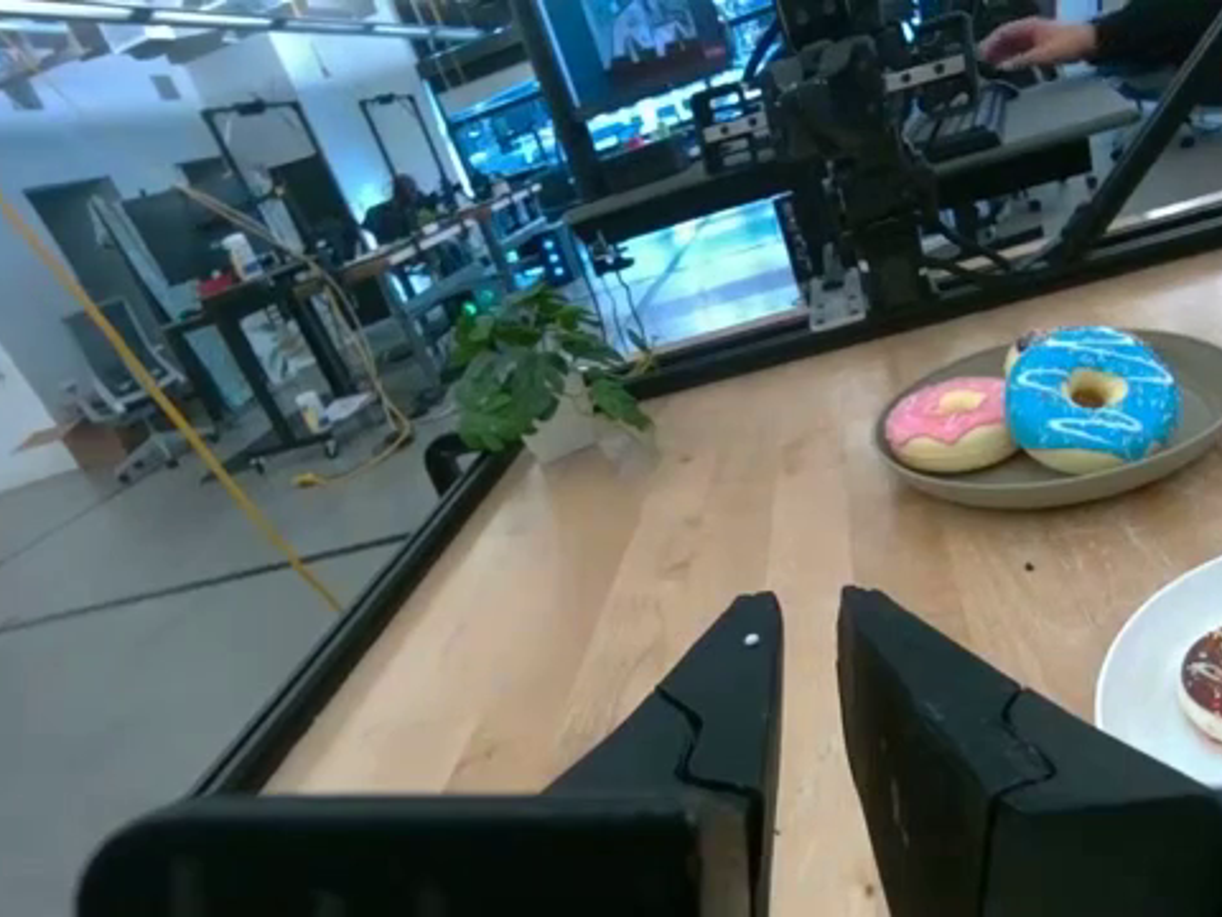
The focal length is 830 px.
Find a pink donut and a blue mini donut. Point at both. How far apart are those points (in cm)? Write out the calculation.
Pink donut: pixel (945, 421), depth ≈ 46.0 cm
Blue mini donut: pixel (1090, 398), depth ≈ 42.4 cm
Offset in the image plane ≈ 6.6 cm
Depth offset = 46.0 − 42.4 = 3.6 cm
Straight-line distance = √(offset in the image plane² + depth offset²) = √(6.6² + 3.6²) = 7.5 cm
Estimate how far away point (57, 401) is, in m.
4.39
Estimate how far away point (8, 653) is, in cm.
285.2
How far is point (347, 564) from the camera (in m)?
2.69
